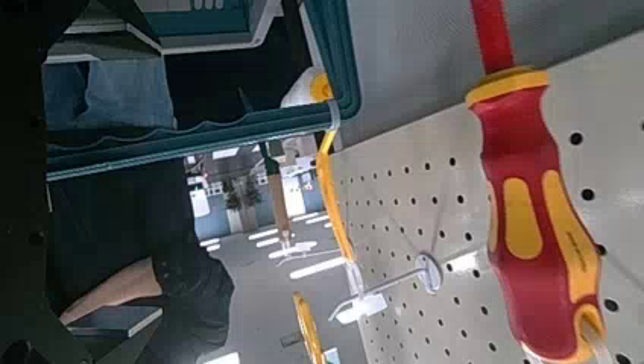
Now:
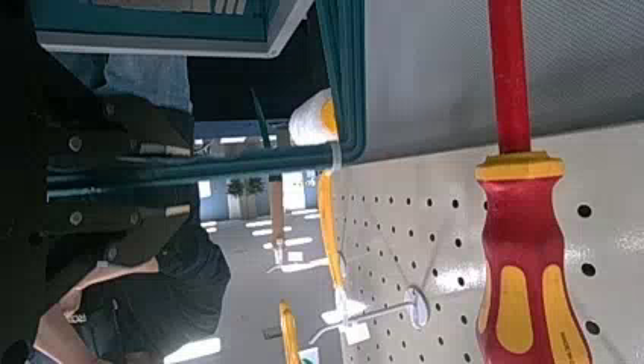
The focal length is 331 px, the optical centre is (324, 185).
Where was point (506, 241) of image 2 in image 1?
[504, 155]
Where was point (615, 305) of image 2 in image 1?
[618, 223]
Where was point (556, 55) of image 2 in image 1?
[529, 0]
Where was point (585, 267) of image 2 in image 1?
[585, 193]
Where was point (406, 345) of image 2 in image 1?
[423, 313]
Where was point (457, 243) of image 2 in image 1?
[460, 200]
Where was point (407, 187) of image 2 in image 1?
[404, 156]
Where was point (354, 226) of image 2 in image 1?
[357, 208]
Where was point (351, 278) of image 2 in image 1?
[361, 260]
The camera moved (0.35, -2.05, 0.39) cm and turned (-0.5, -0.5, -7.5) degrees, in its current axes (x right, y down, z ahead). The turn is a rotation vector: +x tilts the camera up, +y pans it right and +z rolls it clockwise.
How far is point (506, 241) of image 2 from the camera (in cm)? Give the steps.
In image 1: (504, 155)
Lens distortion: small
With the camera's turn undone = (504, 155) rotated by (0.5, 0.5, 7.5) degrees = (510, 176)
Parallax in y = 176 - 241 = -65 px
Pixels from centre = 176 - 185 = -9 px
Depth = (focal length * move down - pixels from centre * move ahead) / parallax = (331 * (-2.05) - (-9) * 0.39) / (-65) = (-678.55 - (-3.51)) / (-65) = -675.04 / (-65) = 10.4 cm
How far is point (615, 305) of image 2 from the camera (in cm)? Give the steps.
In image 1: (618, 223)
Lens distortion: small
With the camera's turn undone = (618, 223) rotated by (0.5, 0.5, 7.5) degrees = (615, 259)
Parallax in y = 259 - 305 = -46 px
Pixels from centre = 259 - 185 = 74 px
Depth = (focal length * move down - pixels from centre * move ahead) / parallax = (331 * (-2.05) - 74 * 0.39) / (-46) = (-678.55 - 28.86) / (-46) = -707.41 / (-46) = 15.4 cm
